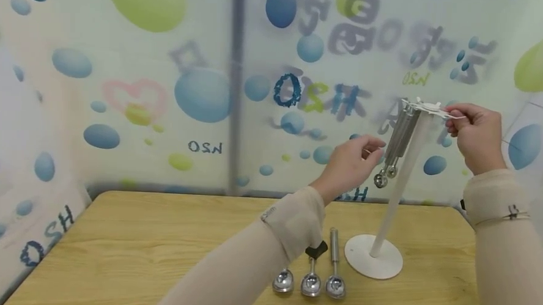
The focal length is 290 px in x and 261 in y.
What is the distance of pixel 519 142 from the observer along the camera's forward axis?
0.637m

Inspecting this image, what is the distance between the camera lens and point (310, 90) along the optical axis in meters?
0.683

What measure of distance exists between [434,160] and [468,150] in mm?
405

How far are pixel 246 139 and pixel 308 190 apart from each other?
1.211 ft

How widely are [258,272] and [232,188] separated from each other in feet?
1.520

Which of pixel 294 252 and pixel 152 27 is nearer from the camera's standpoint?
pixel 294 252

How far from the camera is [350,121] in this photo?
0.708m

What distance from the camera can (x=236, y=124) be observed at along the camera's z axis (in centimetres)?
69.8

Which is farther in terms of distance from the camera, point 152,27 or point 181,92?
point 181,92

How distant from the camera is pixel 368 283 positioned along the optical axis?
1.834ft

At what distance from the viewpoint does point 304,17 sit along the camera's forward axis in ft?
2.012

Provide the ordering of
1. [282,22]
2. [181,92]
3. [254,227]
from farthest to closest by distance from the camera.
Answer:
[181,92], [282,22], [254,227]

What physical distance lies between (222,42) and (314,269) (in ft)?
1.761

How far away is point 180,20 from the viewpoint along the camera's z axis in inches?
23.51

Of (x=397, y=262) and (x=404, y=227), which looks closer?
(x=397, y=262)

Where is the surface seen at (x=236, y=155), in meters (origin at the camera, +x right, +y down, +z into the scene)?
(-0.084, 0.010, 0.745)

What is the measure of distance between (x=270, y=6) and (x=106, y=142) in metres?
0.490

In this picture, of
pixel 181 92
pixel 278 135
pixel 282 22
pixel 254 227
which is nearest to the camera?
pixel 254 227

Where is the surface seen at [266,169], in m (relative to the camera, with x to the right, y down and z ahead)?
(-0.012, 0.052, 0.779)

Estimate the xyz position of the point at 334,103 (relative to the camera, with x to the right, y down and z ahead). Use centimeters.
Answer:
(15.0, -13.0, 68.7)

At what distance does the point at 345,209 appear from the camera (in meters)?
0.765

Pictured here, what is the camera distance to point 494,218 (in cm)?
33.3

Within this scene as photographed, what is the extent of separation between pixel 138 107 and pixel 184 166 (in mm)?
178
